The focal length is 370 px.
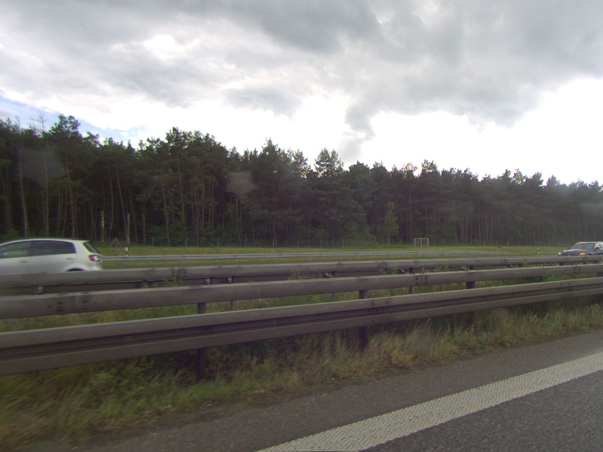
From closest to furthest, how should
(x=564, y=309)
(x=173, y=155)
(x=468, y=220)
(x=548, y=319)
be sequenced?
1. (x=548, y=319)
2. (x=564, y=309)
3. (x=173, y=155)
4. (x=468, y=220)

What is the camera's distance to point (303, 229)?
60622 millimetres

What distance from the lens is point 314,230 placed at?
51.5m

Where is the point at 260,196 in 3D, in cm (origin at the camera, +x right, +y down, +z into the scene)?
(-551, -385, 5098)

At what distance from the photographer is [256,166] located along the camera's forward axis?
175 ft

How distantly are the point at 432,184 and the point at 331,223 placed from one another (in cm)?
2257

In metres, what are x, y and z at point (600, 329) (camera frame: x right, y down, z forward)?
(4.58, 1.52, 5.37)

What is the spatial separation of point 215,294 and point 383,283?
7.50 ft

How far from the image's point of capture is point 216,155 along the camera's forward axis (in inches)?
1929

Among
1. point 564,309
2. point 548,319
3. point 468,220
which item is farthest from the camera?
point 468,220

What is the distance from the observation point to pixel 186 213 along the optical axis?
59.3 m

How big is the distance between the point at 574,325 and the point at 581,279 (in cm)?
164

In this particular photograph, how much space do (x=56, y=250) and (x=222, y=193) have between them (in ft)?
192

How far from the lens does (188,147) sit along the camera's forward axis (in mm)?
47669

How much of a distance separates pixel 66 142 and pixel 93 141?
22.7 feet

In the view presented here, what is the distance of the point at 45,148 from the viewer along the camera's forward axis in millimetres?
39019

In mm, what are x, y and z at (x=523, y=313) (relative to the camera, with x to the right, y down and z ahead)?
(3538, 1342, 5666)

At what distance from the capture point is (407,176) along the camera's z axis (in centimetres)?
6541

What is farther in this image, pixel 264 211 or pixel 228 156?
pixel 228 156

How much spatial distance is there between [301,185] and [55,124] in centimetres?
2955

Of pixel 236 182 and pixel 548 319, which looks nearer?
pixel 548 319

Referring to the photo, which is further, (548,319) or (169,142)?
(169,142)

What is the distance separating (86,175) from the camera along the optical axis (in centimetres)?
4681
